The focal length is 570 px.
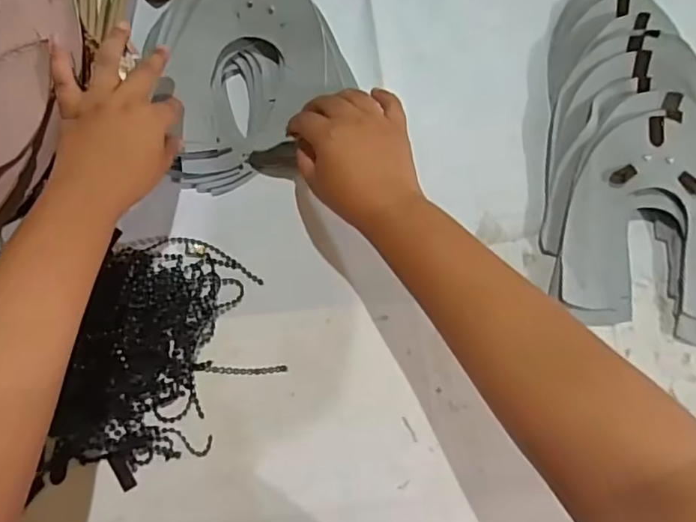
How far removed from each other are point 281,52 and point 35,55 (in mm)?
198

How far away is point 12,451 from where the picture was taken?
0.852ft

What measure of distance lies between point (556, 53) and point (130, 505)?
0.530 meters

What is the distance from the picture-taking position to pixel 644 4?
0.551m

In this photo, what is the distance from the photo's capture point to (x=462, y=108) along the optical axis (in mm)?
539

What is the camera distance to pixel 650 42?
52.7 centimetres

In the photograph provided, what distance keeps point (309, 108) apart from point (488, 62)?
20.1 centimetres

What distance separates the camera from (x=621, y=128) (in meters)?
0.515

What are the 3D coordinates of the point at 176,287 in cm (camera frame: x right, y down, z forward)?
(-13.7, 2.1, 43.9)

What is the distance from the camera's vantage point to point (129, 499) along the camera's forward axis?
1.374ft

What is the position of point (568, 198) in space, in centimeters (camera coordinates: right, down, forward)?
(18.2, -5.5, 51.1)

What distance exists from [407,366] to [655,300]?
8.65 inches

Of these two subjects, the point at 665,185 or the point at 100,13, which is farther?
the point at 665,185

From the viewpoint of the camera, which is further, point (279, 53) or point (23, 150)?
point (279, 53)

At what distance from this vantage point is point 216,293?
459 mm

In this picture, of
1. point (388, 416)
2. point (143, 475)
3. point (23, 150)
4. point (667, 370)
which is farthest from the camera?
point (667, 370)

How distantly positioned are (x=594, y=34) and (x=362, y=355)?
35.4 centimetres

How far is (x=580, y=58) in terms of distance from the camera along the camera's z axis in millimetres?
531

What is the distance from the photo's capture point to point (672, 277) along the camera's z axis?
525 mm

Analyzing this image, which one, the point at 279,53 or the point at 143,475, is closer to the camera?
the point at 143,475

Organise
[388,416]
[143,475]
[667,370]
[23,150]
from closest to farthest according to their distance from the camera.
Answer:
[23,150] → [143,475] → [388,416] → [667,370]

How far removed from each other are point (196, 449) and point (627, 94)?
0.467 m

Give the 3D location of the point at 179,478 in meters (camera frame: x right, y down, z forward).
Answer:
(-0.129, 0.163, 0.430)
